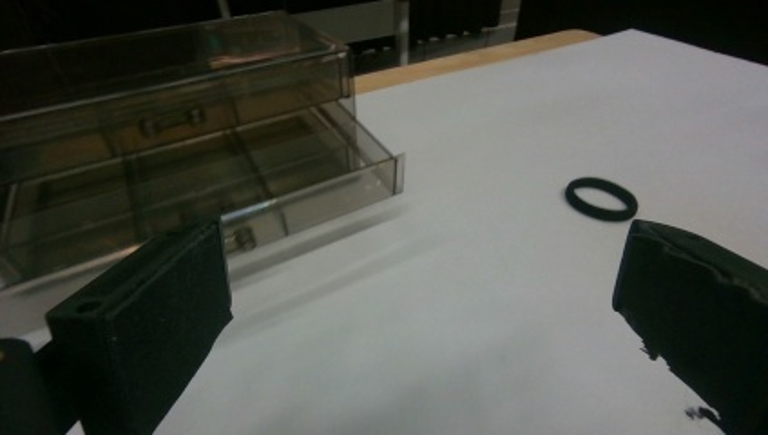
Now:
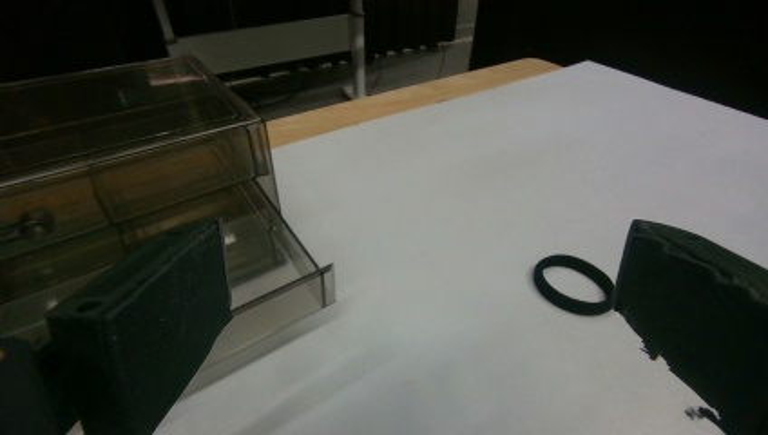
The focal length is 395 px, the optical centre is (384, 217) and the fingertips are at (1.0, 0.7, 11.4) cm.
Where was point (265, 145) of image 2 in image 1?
[349, 74]
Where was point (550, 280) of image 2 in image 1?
[580, 196]
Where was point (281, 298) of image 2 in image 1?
[352, 185]
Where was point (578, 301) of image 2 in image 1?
[604, 210]
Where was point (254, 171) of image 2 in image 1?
[338, 93]
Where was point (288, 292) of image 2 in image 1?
[360, 179]
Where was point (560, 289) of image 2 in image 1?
[588, 201]
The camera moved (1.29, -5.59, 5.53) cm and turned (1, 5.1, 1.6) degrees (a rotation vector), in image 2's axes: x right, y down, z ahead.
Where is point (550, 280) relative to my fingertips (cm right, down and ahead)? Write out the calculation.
Match in image 1: (580, 196)
Lens distortion: small
Without the rotation = (580, 196) rotated by (-1, -5.1, -1.6) degrees = (537, 199)
Shift in y = 199 - 280 = -81 px
Pixels from centre = 199 - 217 = -18 px
Depth = (focal length · move down - pixels from centre · move ahead) / shift = (395 · (-5.59) - (-18) · 5.53) / (-81) = (-2208.05 - (-99.54)) / (-81) = -2108.51 / (-81) = 26.0 cm
Right of the camera = (x - centre x) · depth / focal length = (550 - 384) · 26.0 / 395 = 10.9 cm
Down from the camera = (y - centre y) · depth / focal length = (280 - 217) · 26.0 / 395 = 4.1 cm
From the fingertips = (right, down, depth) - fingertips = (10.9, 4.1, 26.0) - (1.0, 0.7, 11.4) = (9.9, 3.4, 14.6) cm
Between the fingers? no
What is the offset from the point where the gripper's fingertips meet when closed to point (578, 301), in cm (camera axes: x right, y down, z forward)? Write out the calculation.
Match in image 1: (604, 210)
Lens distortion: small
Without the rotation = (604, 210) rotated by (-1, -5.1, -1.6) degrees = (560, 212)
Shift in y = 212 - 301 = -89 px
Pixels from centre = 212 - 217 = -5 px
Depth = (focal length · move down - pixels from centre · move ahead) / shift = (395 · (-5.59) - (-5) · 5.53) / (-89) = (-2208.05 - (-27.65)) / (-89) = -2180.4 / (-89) = 24.5 cm
Right of the camera ≈ 12.2 cm
Down from the camera ≈ 5.2 cm
From the fingertips = (right, down, depth) - fingertips = (12.2, 5.2, 24.5) - (1.0, 0.7, 11.4) = (11.2, 4.5, 13.1) cm
Between the fingers? no
